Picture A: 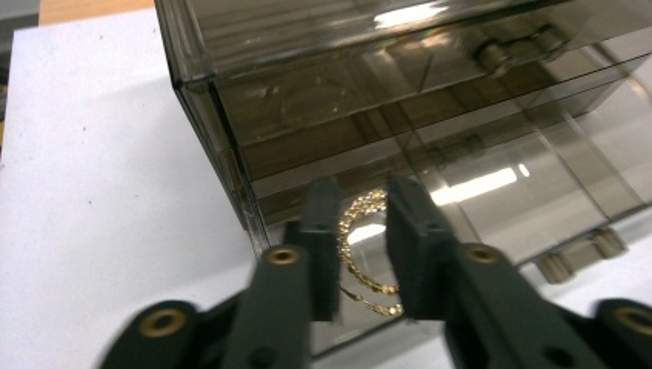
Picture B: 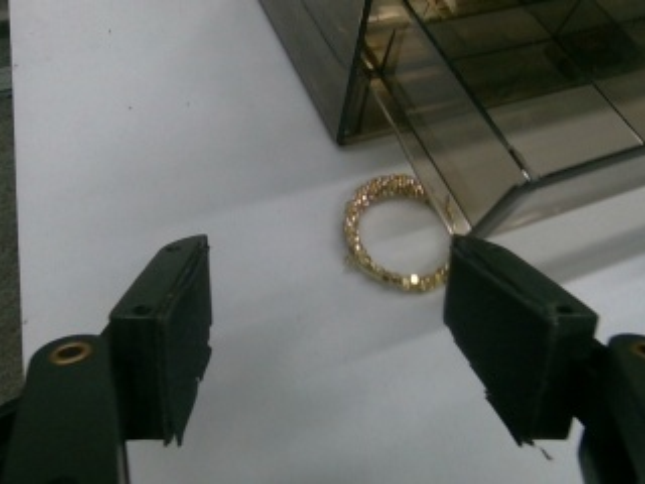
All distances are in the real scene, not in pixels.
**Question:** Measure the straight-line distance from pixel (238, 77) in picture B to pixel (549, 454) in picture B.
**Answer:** 18.1 centimeters

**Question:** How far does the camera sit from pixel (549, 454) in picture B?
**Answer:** 13.3 centimeters

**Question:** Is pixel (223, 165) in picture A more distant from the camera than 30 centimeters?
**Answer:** No

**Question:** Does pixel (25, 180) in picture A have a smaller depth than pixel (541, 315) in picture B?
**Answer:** No

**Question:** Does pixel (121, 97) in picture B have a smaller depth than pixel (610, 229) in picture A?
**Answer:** No

